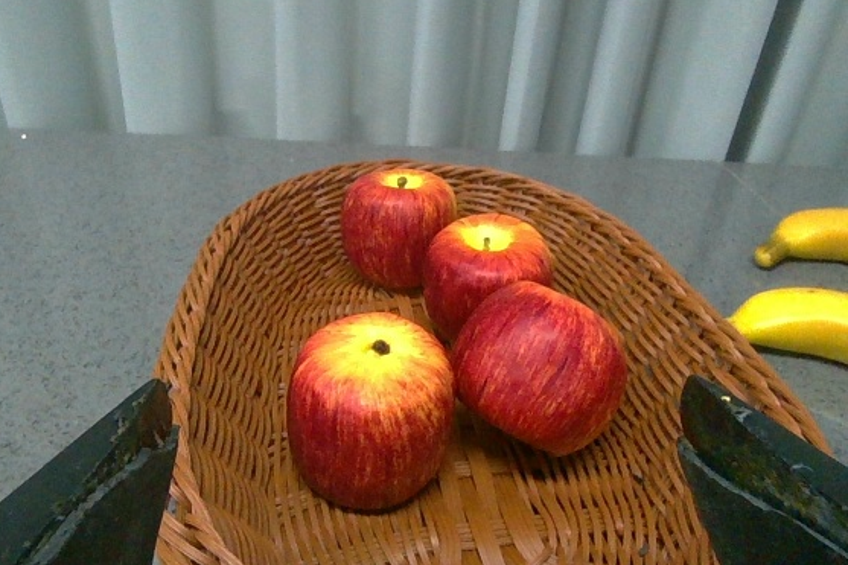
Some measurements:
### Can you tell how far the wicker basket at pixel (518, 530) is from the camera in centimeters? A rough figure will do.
approx. 24 centimetres

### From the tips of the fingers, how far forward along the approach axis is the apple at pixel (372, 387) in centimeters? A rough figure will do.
approx. 9 centimetres

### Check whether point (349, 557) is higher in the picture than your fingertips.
no

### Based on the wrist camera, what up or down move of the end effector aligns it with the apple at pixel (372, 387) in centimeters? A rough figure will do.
8 centimetres down

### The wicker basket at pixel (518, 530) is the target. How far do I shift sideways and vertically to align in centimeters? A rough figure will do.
5 centimetres to the right and 14 centimetres down

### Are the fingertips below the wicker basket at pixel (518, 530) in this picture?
no

